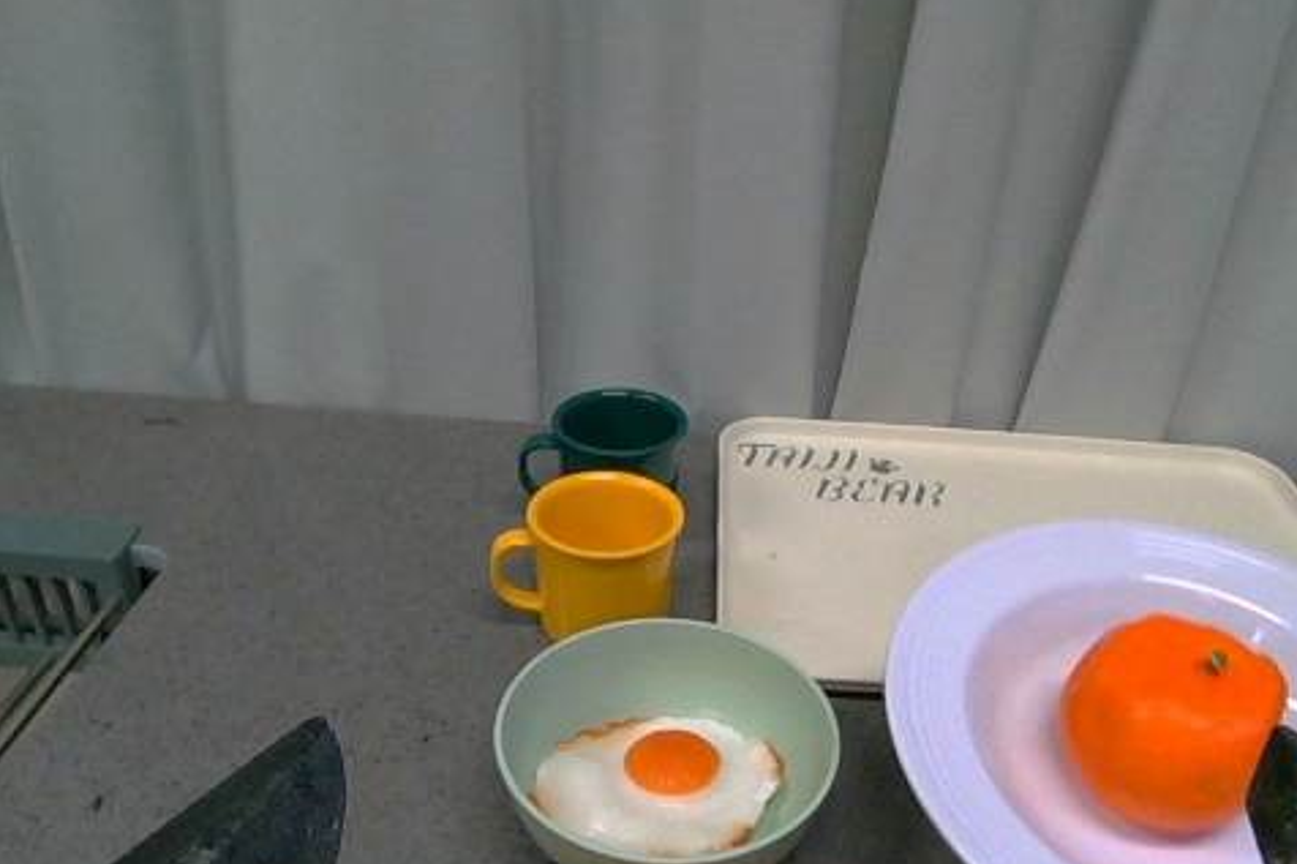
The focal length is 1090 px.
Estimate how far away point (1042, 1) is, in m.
0.59
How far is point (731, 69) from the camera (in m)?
0.61
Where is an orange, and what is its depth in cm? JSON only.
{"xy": [1170, 707], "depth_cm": 36.7}
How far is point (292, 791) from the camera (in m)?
0.09
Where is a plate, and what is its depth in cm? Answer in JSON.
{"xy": [1025, 846], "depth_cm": 33.8}
